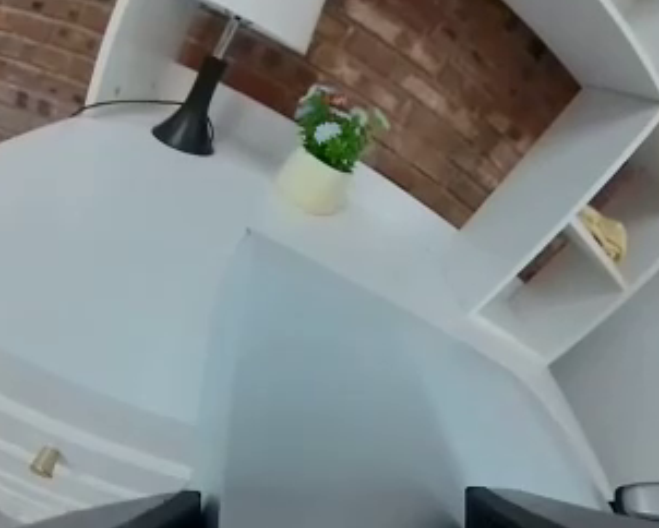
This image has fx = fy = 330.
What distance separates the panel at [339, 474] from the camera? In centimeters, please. Depth: 9.7 centimeters.
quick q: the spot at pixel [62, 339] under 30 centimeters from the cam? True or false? true
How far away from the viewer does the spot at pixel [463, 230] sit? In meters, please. The spot at pixel [463, 230] sits about 0.732 meters away.
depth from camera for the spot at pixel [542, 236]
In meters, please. Roughly 0.511 meters.
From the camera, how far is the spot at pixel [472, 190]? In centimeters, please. Depth: 78.5 centimeters.
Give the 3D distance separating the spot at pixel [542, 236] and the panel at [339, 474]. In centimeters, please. Straight line: 56.2 centimeters.
